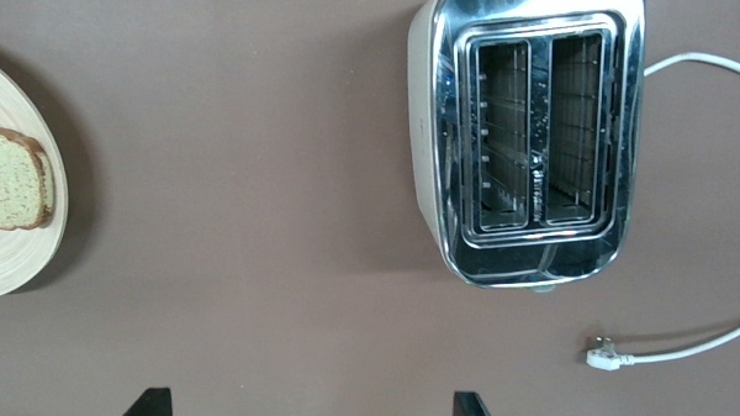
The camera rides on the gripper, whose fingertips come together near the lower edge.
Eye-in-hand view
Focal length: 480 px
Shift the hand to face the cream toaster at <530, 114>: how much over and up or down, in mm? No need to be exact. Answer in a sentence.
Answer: Slide 147 mm to the right and 121 mm up.
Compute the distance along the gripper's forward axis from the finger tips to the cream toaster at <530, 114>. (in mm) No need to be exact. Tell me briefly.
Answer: Around 200 mm to go.
